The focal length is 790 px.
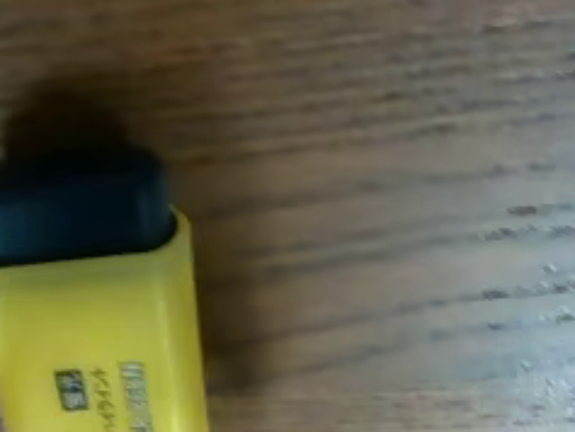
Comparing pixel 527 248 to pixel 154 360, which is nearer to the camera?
pixel 154 360

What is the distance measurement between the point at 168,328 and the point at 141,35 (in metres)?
0.03

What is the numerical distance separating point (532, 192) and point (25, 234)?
60 mm

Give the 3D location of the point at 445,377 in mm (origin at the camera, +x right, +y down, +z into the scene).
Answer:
(21, 22, 110)

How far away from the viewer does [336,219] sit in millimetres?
98

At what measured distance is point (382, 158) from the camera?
95 mm

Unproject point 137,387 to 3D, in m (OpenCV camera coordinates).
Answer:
(-0.016, 0.018, 0.083)

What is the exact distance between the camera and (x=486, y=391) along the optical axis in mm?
112

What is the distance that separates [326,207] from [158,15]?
0.098 ft

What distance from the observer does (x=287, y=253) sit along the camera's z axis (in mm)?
99

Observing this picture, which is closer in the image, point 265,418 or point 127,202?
point 127,202

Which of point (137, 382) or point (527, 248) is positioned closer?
point (137, 382)

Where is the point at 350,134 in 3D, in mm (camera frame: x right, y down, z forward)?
(7, -9, 93)

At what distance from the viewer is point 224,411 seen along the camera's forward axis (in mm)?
109

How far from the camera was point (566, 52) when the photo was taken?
9.2cm

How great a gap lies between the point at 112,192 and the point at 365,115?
0.03 m

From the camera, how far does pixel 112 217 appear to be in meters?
0.08

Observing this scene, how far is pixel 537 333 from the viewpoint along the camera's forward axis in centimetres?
10.9

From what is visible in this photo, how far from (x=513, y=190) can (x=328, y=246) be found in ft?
0.07

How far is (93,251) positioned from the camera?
3.02 inches
